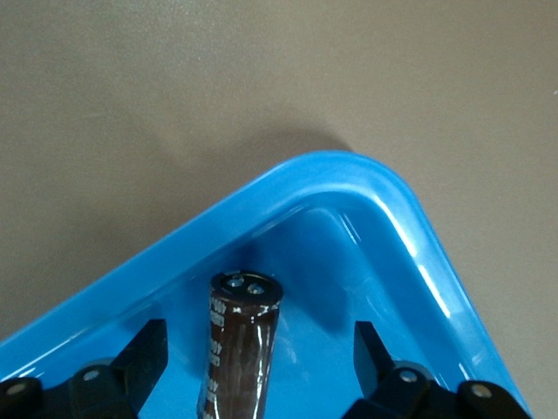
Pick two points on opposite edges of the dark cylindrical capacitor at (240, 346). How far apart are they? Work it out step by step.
Physical size: about 2.3 cm
Opposite edges: (209, 343), (271, 350)
Apparent size = sqrt((271 - 209)^2 + (350 - 343)^2) = 62 px
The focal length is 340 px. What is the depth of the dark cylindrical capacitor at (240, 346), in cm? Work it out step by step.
Distance from the camera = focal length * physical size / apparent size = 340 * 2.3 / 62 = 12.6 cm
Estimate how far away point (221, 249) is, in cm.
11.6
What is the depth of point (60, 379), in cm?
15.4
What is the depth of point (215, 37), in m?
0.129
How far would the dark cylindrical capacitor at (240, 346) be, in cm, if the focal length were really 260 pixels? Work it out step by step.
Distance from the camera = focal length * physical size / apparent size = 260 * 2.3 / 62 = 9.6 cm
